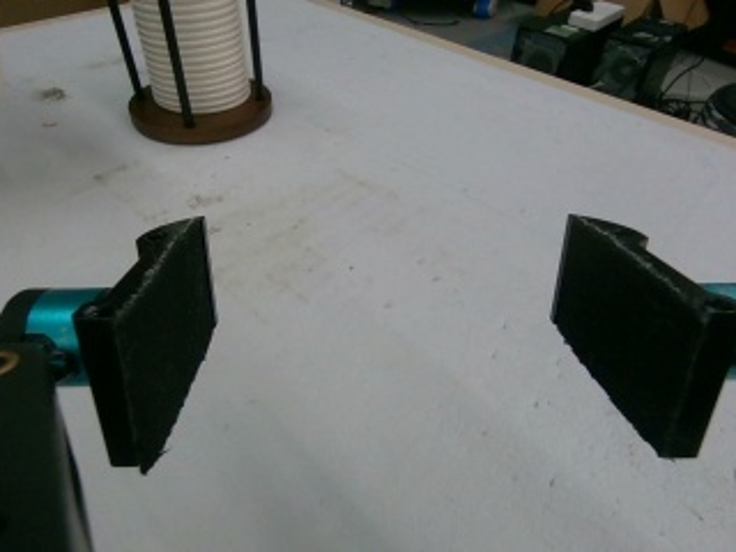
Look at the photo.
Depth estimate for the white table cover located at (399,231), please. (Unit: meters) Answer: 0.290
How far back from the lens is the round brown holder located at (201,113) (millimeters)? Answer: 353
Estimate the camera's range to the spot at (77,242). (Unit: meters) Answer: 0.265
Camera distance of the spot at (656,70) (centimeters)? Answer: 159.4
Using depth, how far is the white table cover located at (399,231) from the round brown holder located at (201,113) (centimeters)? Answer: 17.6
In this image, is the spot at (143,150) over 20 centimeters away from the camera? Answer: yes
